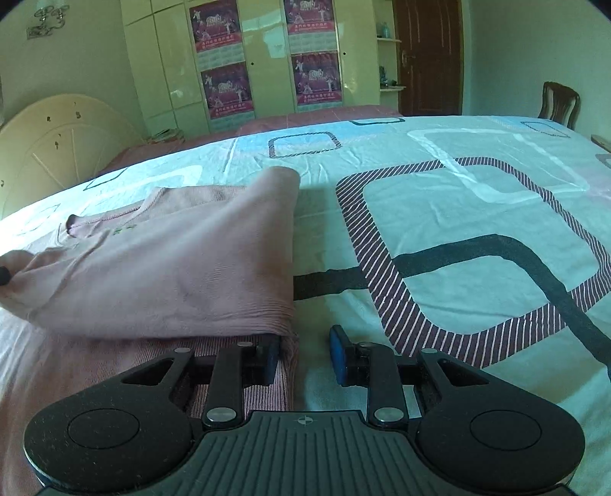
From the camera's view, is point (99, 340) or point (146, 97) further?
point (146, 97)

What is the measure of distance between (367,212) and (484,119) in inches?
19.33

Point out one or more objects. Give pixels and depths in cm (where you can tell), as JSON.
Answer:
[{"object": "dark door", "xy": [428, 58], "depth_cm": 225.9}, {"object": "wooden chair", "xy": [558, 99]}, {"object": "folded sleeve", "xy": [171, 283], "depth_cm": 15.9}, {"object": "cream headboard", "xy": [57, 141]}, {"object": "patterned bed sheet", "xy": [477, 213], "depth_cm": 22.7}]

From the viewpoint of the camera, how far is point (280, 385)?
12.1 cm

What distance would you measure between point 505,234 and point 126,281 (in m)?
0.30

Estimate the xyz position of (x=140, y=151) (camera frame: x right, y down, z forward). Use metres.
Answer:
(-1.148, -0.781, 1.631)

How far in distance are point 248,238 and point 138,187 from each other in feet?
1.10

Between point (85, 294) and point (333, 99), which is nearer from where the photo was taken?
point (85, 294)

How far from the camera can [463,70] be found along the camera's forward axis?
2.33 m

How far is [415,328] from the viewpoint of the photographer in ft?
0.50

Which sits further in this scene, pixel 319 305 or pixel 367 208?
pixel 367 208

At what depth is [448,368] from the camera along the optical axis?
7.6 centimetres

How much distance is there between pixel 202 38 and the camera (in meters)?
1.67

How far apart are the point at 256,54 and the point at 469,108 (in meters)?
2.46

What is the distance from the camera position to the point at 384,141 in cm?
39.1

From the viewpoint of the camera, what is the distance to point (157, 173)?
41.9cm

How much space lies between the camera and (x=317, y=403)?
0.13m

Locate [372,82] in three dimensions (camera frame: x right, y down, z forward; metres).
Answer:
(0.579, -1.583, 2.084)
